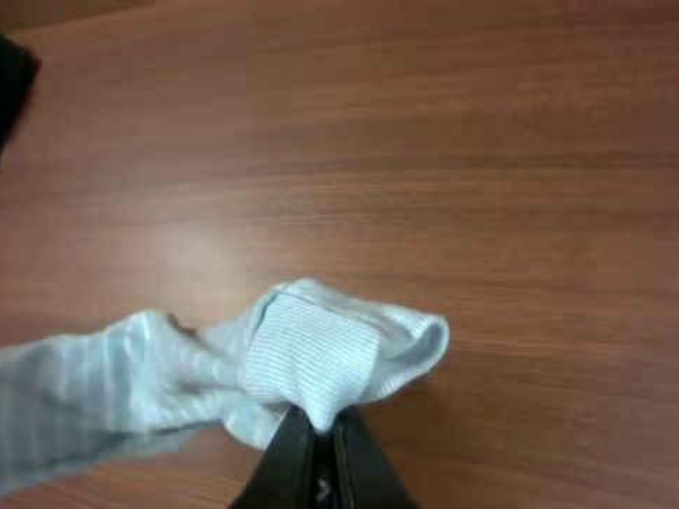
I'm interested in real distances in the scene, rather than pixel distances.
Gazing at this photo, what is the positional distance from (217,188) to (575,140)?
326 mm

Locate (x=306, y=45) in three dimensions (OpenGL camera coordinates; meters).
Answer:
(-0.034, 0.213, -0.466)

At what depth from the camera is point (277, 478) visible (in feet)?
0.202

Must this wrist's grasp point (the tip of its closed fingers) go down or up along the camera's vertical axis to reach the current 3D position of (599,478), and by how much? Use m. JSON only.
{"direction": "down", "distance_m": 0.120}

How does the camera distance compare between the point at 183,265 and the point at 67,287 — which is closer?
the point at 183,265

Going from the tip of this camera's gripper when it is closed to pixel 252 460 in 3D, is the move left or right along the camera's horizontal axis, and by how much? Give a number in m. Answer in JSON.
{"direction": "left", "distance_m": 0.072}

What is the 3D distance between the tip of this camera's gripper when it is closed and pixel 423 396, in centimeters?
28.5

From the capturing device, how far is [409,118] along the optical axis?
0.416 meters

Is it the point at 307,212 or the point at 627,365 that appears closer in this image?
the point at 627,365

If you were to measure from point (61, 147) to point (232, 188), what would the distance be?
0.806ft

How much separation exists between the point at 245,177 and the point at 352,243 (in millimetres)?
133

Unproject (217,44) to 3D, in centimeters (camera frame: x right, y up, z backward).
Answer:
(-13.5, 23.2, -50.1)

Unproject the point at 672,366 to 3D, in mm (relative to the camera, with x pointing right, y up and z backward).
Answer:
(231, -78, -319)

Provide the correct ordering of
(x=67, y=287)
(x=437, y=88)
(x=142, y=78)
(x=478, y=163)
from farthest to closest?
(x=142, y=78) > (x=67, y=287) > (x=437, y=88) > (x=478, y=163)

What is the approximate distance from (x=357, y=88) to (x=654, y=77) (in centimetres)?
24.5

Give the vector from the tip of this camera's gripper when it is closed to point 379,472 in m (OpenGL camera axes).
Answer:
(0.007, 0.004, 0.032)

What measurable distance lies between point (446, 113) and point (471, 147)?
4.0cm

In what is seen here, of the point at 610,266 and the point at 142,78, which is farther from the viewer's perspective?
the point at 142,78

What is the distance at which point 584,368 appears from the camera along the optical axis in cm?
33.4

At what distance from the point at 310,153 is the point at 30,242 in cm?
34.5

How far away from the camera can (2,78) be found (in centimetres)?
54.8

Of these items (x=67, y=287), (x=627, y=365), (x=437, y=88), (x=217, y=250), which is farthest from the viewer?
(x=67, y=287)

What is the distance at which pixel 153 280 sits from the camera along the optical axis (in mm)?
456

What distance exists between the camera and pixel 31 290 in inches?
19.62

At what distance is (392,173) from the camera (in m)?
0.409

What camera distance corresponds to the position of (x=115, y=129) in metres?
0.516

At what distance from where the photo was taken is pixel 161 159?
488 mm
